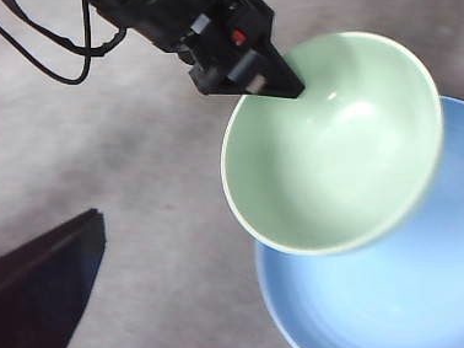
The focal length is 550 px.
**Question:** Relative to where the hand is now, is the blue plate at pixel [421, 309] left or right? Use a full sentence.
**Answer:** Relative to my fingers, the blue plate at pixel [421, 309] is on my right.

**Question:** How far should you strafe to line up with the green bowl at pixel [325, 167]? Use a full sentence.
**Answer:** To be in line with the green bowl at pixel [325, 167], the fingertips should slide 1.2 cm to the right.

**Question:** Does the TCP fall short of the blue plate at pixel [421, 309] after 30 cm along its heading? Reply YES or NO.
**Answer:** NO

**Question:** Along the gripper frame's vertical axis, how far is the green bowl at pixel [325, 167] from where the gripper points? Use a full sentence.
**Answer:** In the tool frame, the vertical correction needed to align with the green bowl at pixel [325, 167] is 10.6 cm down.

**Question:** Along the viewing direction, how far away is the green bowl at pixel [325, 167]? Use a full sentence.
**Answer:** The green bowl at pixel [325, 167] appears at a camera distance of 36.4 cm.

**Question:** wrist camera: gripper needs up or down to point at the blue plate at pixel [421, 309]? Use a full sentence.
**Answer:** In the camera picture, the vertical way to aim at the blue plate at pixel [421, 309] is down.

